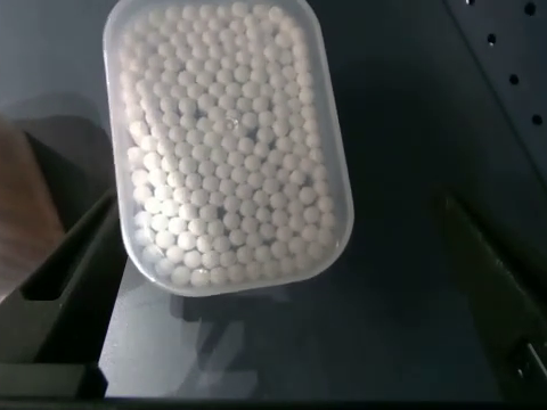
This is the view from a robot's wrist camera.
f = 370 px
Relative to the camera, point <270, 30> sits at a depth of 0.107 meters.
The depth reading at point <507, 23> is 0.193 meters.
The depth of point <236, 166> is 0.101 meters.
